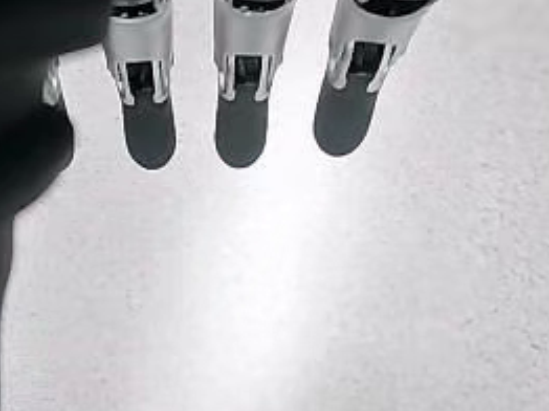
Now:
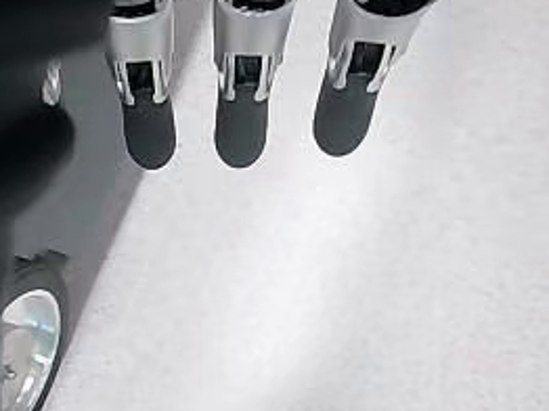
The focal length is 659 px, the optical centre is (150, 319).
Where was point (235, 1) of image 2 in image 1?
on the gripper
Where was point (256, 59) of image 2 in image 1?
on the gripper
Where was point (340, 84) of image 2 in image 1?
on the gripper
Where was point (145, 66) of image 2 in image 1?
on the gripper
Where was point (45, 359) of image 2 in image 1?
out of view
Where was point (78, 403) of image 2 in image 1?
out of view
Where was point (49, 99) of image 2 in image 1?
on the gripper
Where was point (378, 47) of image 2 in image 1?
on the gripper
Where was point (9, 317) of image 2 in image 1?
out of view
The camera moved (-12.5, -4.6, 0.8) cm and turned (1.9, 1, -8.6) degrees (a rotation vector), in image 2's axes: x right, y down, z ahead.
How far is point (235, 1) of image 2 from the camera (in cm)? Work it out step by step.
Match in image 1: it moves with the camera, so can't triangulate
Estimated depth ≈ 14.1 cm
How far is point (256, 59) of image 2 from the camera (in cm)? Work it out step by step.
Match in image 1: it moves with the camera, so can't triangulate
Estimated depth ≈ 16.1 cm
